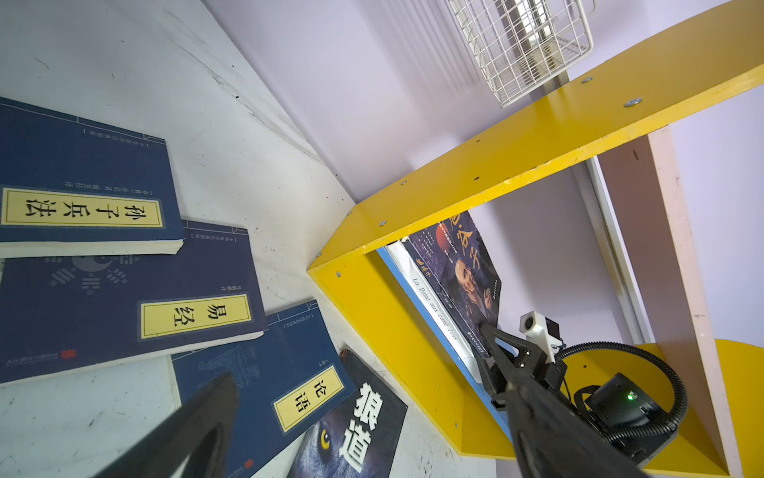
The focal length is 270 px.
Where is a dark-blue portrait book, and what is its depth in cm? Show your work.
Pixel: (91, 311)
Edge pixels: (114, 255), (134, 359)
Apparent size = √((134 − 114)² + (359 − 255)²) = 106 px
Real size ≈ 8.8 cm
Distance from the camera = focal length × real size ÷ apparent size = 270 × 8.8 ÷ 106 = 22.4 cm
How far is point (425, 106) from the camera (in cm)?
46.9
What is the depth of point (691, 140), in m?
0.398
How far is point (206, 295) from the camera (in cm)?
27.9
